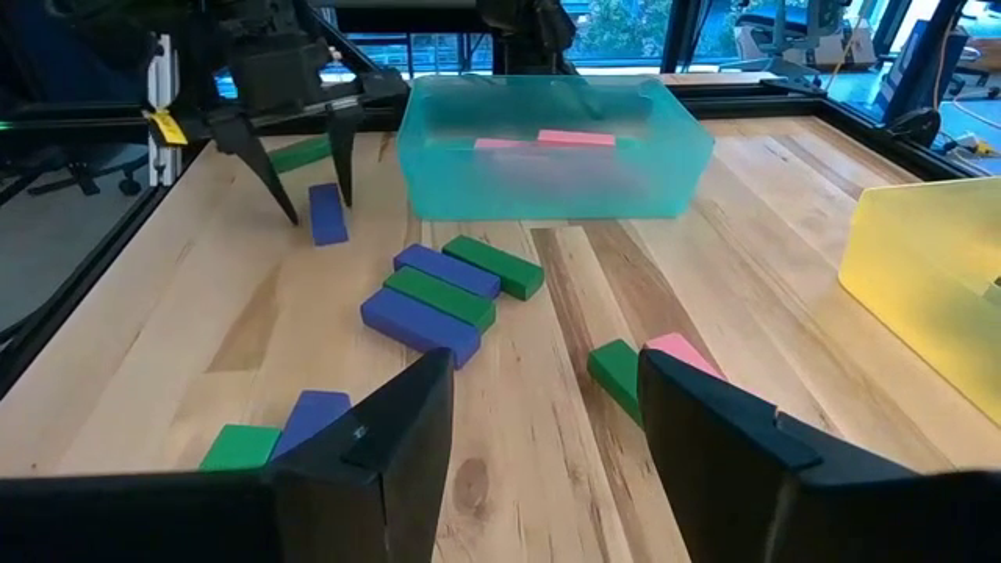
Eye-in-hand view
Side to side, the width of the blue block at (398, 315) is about 26 mm.
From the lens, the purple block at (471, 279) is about 342 mm away.
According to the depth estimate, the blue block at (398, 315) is 313 mm from the camera.
